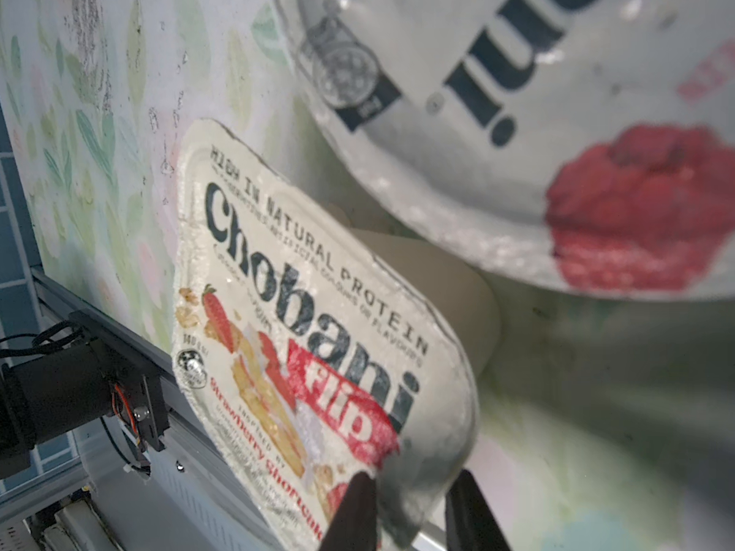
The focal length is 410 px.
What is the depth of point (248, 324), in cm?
11.4
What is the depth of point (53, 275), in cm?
48.3
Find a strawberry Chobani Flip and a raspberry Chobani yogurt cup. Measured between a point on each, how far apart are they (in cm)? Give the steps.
Strawberry Chobani Flip: pixel (323, 372), depth ≈ 9.3 cm
Raspberry Chobani yogurt cup: pixel (646, 81), depth ≈ 4.2 cm
Gap across the image ≈ 5.9 cm
Depth gap = 9.3 - 4.2 = 5.1 cm
Distance = √(gap across the image² + depth gap²) = √(5.9² + 5.1²) = 7.8 cm
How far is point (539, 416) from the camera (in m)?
0.11
